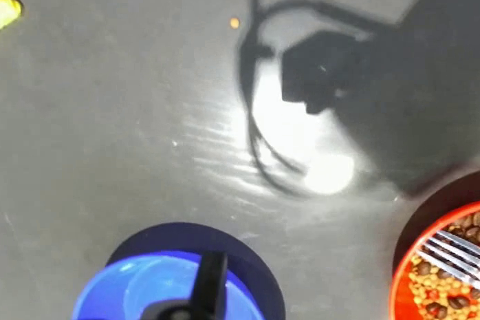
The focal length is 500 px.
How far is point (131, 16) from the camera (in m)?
0.312
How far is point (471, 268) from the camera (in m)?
0.332
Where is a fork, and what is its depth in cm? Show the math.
Pixel: (450, 252)
Edges: (453, 276), (470, 242)
Apparent size = sqrt((470 - 453)**2 + (276 - 242)**2) = 38 px
Actual size ~ 2.5 cm
Depth = focal length * actual size / apparent size = 500 * 2.5 / 38 = 32.9 cm
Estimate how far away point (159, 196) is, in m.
0.353
